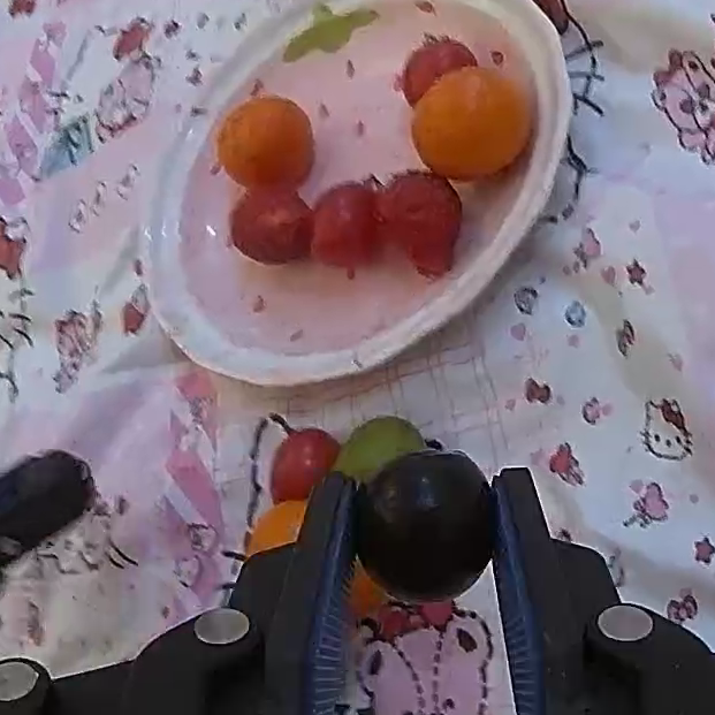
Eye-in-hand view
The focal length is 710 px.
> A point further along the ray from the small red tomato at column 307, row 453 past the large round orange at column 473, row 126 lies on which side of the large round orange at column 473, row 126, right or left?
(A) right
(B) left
(A)
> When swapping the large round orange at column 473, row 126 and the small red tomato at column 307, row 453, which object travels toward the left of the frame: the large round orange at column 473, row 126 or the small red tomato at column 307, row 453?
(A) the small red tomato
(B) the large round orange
(B)
